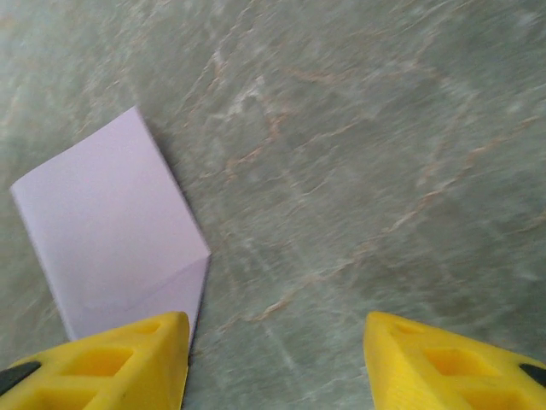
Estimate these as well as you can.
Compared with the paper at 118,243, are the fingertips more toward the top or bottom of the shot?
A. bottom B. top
A.
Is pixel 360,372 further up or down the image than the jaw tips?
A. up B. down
B.
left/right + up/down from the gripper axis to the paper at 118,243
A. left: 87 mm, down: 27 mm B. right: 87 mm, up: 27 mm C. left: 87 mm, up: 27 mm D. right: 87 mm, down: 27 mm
A.
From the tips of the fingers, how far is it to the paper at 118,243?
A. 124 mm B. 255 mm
A.
